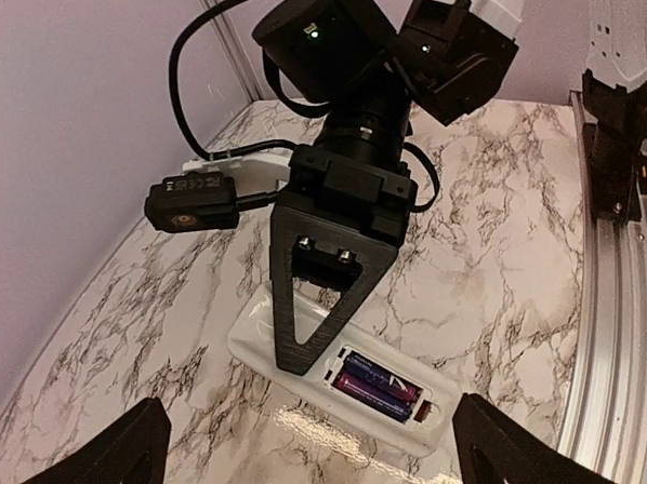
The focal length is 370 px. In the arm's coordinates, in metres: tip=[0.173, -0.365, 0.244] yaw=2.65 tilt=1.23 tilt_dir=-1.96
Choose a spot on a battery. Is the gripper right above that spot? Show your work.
Battery: at (357, 365)
Going straight down, the gripper lands: below the picture
Error right in the picture ≈ 0.003 m
Error up in the picture ≈ 0.050 m
Picture right, in the arm's axes = (cos(yaw), sin(yaw)) = (cos(2.65), sin(2.65)) = (-0.882, 0.472)
Picture up, in the arm's axes = (-sin(yaw), cos(yaw)) = (-0.472, -0.882)
Move = error right * picture right + error up * picture up = 0.003 * (-0.882, 0.472) + 0.050 * (-0.472, -0.882) = (-0.026, -0.043) m
New position = tip + move = (0.173, -0.365) + (-0.026, -0.043) = (0.147, -0.408) m
Distance to move = sqrt((-0.026)^2 + (-0.043)^2) = 0.050 m
Lined up (within 0.02 m)? 0.050 >= 0.02, so no
